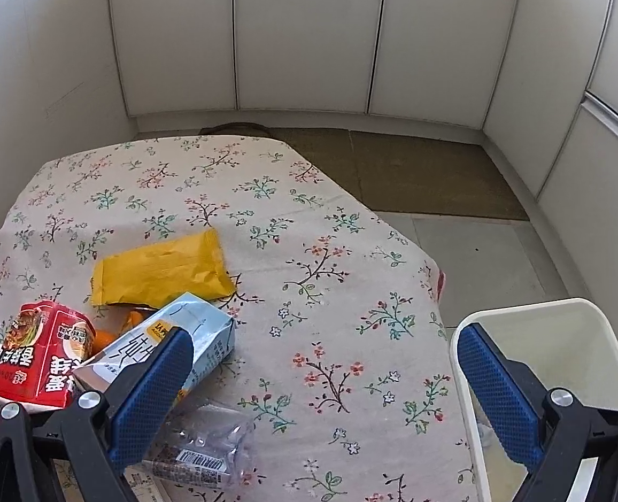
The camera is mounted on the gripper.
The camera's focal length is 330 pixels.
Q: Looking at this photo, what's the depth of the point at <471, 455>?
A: approximately 186 millimeters
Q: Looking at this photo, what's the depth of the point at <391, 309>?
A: approximately 276 millimeters
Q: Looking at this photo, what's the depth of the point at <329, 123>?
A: approximately 990 millimeters
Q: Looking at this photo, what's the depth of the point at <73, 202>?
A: approximately 346 millimeters
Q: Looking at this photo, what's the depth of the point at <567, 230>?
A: approximately 564 millimeters
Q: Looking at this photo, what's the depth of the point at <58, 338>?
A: approximately 168 millimeters
